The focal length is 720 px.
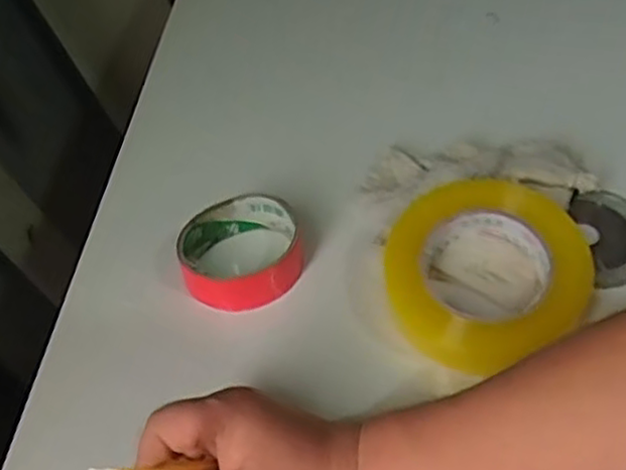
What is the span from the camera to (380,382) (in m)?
0.458

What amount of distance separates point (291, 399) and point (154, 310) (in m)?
0.120

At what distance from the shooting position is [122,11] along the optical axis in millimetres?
1272

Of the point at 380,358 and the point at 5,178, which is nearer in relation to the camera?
the point at 380,358

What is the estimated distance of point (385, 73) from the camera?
0.876 m

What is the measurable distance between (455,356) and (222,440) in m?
0.157

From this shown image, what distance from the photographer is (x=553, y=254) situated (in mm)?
440

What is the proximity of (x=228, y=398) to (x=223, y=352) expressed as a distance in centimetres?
9.7

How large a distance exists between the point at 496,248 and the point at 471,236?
18 millimetres

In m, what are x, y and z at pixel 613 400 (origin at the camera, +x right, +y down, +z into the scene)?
(0.129, 0.071, 0.309)

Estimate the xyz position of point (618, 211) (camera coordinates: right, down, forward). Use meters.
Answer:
(0.218, -0.017, 0.516)

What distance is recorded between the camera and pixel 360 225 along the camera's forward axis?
0.531 metres

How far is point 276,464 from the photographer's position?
35.2cm

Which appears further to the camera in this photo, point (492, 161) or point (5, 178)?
point (5, 178)

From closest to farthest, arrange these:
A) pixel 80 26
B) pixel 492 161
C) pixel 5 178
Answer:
pixel 492 161, pixel 5 178, pixel 80 26

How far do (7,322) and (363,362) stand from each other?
30.72 inches

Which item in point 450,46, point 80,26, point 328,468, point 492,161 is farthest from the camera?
point 80,26

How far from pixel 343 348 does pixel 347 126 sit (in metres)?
0.541

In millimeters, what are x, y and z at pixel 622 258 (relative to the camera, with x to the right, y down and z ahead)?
(214, 16, 500)

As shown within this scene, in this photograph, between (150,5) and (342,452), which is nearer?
(342,452)

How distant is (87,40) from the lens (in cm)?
128.4

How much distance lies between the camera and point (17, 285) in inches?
42.60

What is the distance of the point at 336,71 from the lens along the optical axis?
2.868 ft
